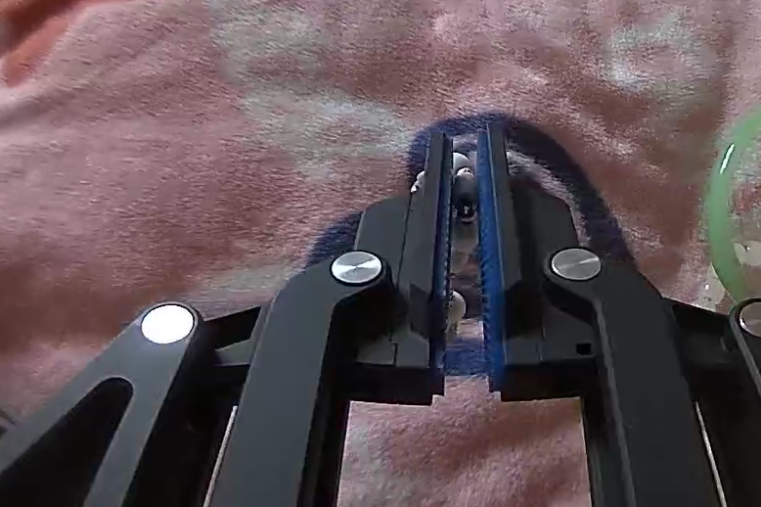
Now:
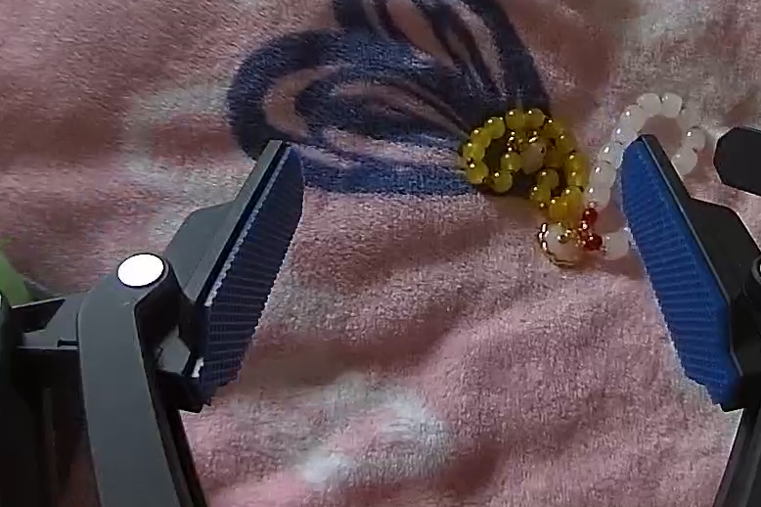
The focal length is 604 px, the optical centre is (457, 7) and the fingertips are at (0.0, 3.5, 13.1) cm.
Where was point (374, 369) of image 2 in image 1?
out of view
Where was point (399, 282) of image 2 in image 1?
[496, 463]
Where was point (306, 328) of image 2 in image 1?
out of view
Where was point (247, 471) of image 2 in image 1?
out of view
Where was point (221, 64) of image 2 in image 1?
[292, 243]
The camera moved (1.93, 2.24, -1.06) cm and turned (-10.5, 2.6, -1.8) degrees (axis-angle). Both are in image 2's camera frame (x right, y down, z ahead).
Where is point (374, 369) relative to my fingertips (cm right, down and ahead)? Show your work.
In image 1: out of view, so can't triangulate
Depth by eye ≈ 16.0 cm
Right of the camera ≈ -2.6 cm
Down from the camera ≈ 11.1 cm
From the fingertips = (right, down, depth) - fingertips = (-2.6, 11.1, 16.0) - (0.0, 3.5, 13.1) = (-2.6, 7.6, 2.9) cm
If I closed now, would that point be between the fingertips? no
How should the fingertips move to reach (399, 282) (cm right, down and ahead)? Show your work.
In image 1: (496, 463)
Lens distortion: too large to triangulate
Depth by eye ≈ 17.8 cm
Right of the camera ≈ -1.8 cm
Down from the camera ≈ 8.8 cm
From the fingertips = (right, down, depth) - fingertips = (-1.8, 8.8, 17.8) - (0.0, 3.5, 13.1) = (-1.8, 5.3, 4.7) cm
If I closed now, would that point be between the fingertips? no
